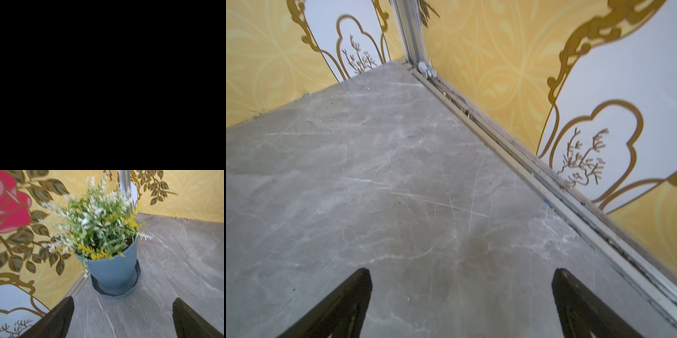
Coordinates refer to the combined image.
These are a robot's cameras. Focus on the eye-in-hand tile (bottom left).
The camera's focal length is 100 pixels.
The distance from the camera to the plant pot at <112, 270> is 18.7cm.
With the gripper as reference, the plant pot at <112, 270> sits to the left.
